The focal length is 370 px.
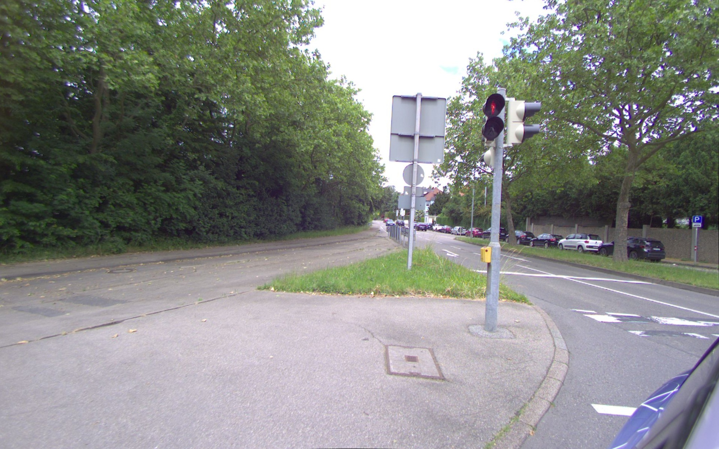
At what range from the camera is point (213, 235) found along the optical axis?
716 inches

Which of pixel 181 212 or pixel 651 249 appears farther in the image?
pixel 651 249

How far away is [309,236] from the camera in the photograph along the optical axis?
88.6 ft

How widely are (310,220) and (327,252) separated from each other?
15011 millimetres

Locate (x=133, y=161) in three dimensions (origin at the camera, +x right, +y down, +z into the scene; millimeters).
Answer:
(-8594, -2194, 14422)

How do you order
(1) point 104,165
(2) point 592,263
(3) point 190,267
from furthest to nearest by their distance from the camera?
(2) point 592,263 > (1) point 104,165 > (3) point 190,267

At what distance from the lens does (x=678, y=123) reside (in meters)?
14.4

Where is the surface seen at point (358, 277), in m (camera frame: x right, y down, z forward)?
(0.07, 1.19, 8.06)

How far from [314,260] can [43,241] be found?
8.77m

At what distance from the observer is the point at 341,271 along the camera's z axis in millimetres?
8927

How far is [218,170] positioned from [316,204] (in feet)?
46.6

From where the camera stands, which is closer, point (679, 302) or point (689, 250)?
point (679, 302)

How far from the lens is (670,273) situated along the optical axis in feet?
40.5

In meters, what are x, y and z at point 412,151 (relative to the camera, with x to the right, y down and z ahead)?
(1.58, -1.80, 10.14)

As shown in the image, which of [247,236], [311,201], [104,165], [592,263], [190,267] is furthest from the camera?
[311,201]

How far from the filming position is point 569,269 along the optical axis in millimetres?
14149

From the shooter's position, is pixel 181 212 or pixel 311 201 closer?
pixel 181 212

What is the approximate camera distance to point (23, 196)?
1319cm

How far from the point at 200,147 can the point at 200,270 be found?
387 inches

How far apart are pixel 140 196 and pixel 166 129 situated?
3236 millimetres

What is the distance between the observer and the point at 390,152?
10138mm

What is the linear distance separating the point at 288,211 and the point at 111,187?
10.8 meters

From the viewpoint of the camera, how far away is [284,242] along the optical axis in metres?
21.7
